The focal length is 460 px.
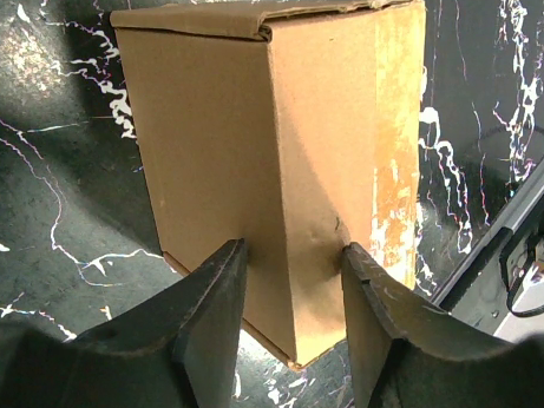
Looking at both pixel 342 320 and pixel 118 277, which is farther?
pixel 118 277

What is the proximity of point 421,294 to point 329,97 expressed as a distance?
322mm

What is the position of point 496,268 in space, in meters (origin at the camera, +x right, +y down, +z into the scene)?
(0.241, 0.069, 0.480)

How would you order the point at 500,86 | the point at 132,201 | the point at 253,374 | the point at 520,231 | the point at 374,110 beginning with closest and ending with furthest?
the point at 374,110
the point at 132,201
the point at 253,374
the point at 500,86
the point at 520,231

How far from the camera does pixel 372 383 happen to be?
0.089 meters

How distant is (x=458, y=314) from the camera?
0.455 m

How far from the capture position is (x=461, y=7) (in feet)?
1.035

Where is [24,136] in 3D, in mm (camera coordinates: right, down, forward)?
(-92, -25, 174)

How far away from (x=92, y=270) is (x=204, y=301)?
0.429ft

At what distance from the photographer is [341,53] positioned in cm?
12.0

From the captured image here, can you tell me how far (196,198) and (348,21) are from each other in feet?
0.274

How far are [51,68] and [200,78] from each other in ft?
0.235

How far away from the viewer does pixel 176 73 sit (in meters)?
0.148

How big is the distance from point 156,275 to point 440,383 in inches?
7.68

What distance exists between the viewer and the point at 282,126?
116 millimetres

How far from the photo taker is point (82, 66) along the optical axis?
17.9cm

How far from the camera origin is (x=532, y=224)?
0.494 m

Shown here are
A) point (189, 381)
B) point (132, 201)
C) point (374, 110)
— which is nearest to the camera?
point (189, 381)

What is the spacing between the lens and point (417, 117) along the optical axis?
149 mm

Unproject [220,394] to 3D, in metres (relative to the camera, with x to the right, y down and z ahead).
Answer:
(-0.011, 0.042, 0.102)

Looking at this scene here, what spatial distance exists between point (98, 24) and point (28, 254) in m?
0.095
